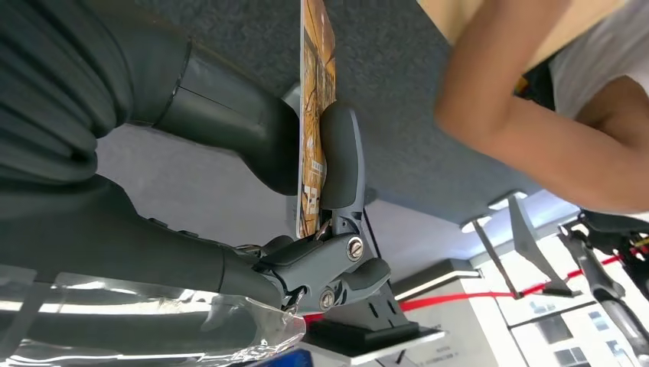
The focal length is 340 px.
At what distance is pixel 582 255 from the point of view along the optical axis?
1.727 meters
